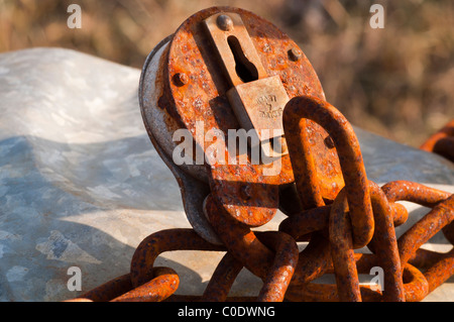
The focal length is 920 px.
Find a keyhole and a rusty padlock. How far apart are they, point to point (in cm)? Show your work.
Keyhole: at (242, 62), depth: about 42.9 cm
Rusty padlock: at (230, 110), depth: about 41.1 cm
Offset across the image: about 2.4 cm
Depth offset = 42.9 - 41.1 = 1.8 cm
Straight-line distance = sqrt(offset across the image^2 + depth offset^2) = sqrt(2.4^2 + 1.8^2) = 3.0 cm
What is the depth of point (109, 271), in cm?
42.5
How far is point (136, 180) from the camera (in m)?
0.52
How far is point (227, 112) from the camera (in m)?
0.41
